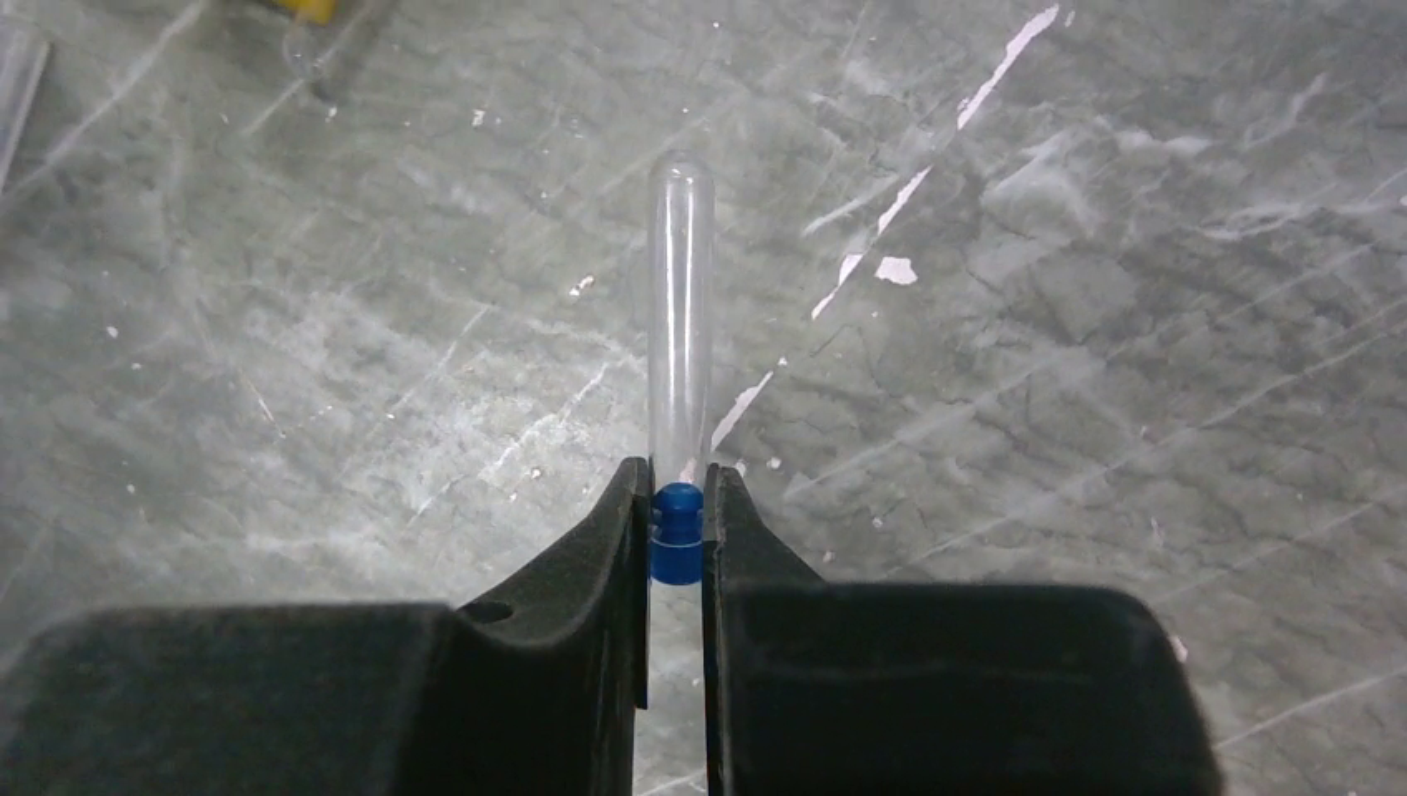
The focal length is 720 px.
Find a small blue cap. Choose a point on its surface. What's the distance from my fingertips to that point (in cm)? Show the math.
Where the fingertips would meet: at (688, 485), depth ≈ 14.9 cm
Small blue cap: at (676, 531), depth ≈ 13.5 cm
Forward = object depth - fingertip depth = 13.5 - 14.9 = -1.4 cm
Right of the fingertips ≈ -0.2 cm
Down from the fingertips ≈ 0.7 cm
Straight-line distance = √(forward² + right² + down²) = √((-1.4)² + (-0.2)² + 0.7²) = 1.6 cm
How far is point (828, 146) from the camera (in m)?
0.162
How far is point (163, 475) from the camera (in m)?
0.200
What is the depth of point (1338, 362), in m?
0.155
